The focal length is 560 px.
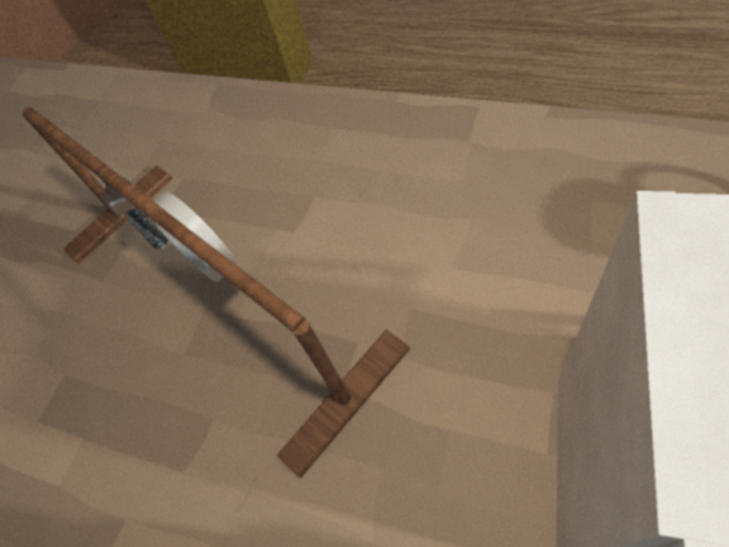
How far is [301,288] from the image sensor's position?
611 millimetres

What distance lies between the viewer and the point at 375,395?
0.537m

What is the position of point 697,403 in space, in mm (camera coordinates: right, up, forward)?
(133, -52, 230)

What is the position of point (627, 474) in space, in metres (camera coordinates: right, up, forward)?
(0.119, -0.091, 0.259)

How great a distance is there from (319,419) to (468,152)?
0.356m

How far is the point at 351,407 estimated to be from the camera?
52.3 cm

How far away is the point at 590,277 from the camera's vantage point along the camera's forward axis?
56.5cm

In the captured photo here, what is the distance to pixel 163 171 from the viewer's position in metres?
0.718

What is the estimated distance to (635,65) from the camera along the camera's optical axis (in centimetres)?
165.2

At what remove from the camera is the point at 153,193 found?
0.711 meters

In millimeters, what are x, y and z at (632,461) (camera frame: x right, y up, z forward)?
(118, -83, 252)

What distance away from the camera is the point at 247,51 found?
1.717 m

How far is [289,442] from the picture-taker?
1.688ft

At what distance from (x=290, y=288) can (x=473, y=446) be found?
0.828 feet
